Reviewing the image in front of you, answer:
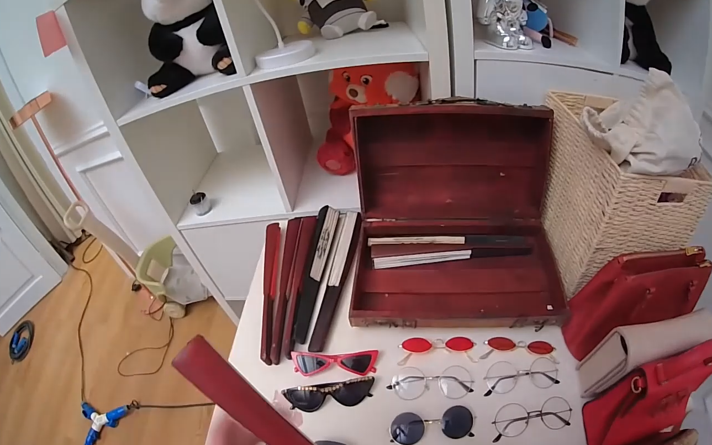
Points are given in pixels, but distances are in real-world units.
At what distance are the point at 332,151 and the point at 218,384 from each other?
697 millimetres

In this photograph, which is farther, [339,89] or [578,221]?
[339,89]

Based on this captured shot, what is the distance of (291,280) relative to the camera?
61.9cm

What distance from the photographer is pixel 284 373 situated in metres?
0.51

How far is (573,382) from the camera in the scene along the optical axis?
418 millimetres

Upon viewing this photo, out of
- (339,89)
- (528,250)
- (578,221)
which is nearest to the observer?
(578,221)

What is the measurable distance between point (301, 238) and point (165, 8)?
0.57 metres

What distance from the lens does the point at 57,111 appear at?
3.085 ft

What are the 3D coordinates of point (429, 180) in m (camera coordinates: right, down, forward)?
(0.155, -0.089, 0.697)

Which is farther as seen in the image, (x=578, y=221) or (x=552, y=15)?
(x=552, y=15)

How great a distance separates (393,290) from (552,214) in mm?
366

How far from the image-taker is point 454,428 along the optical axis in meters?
0.41

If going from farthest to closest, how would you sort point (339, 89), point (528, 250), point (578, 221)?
point (339, 89), point (528, 250), point (578, 221)

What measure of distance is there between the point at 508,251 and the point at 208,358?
590 mm

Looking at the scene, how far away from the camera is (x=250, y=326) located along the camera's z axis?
574 mm

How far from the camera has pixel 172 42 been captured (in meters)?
0.56

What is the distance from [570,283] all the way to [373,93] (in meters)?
0.56

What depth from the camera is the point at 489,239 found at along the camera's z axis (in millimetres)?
638

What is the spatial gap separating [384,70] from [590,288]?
582 millimetres

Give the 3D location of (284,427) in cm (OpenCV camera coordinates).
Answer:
(-4.7, 14.0, 19.7)

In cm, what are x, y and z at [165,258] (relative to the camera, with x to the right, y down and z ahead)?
(-92.4, 16.0, 145.4)

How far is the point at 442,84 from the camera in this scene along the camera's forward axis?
57.9 centimetres
